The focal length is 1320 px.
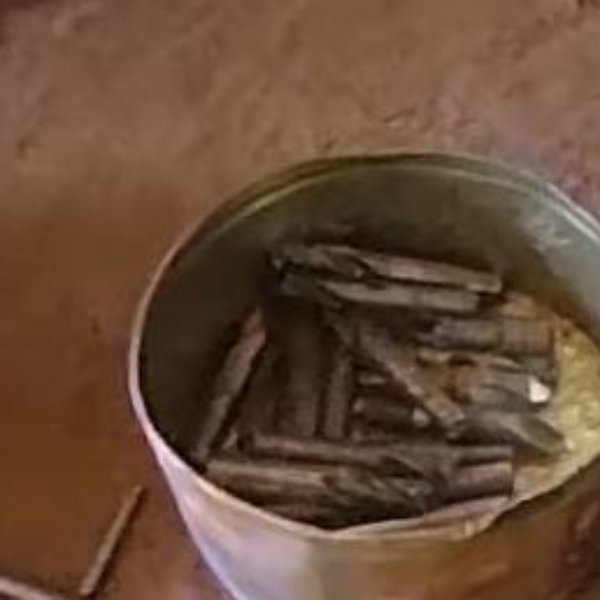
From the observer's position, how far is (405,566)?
433mm

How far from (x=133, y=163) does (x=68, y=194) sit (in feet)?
0.116

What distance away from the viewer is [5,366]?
604mm

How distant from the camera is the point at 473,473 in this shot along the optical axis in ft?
1.715

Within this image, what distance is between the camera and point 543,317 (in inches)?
22.43

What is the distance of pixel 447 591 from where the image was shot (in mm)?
447

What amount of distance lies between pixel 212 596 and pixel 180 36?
0.316 metres

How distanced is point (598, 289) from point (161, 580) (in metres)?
0.210

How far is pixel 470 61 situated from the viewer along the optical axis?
687 mm

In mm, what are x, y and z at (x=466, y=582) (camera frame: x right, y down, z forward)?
(57, 97, 445)

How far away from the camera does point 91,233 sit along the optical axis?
0.661 meters

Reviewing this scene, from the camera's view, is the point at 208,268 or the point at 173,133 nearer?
the point at 208,268

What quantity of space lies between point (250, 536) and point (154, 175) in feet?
0.888

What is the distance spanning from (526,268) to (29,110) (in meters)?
0.283

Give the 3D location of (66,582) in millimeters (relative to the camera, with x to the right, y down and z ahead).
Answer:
(-91, 111, 528)

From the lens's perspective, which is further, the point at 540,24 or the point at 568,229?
the point at 540,24

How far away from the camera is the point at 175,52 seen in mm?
697

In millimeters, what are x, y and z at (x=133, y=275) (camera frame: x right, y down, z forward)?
(-79, -11, 647)

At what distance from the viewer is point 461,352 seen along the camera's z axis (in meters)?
0.558

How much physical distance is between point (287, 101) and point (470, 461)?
0.236 metres
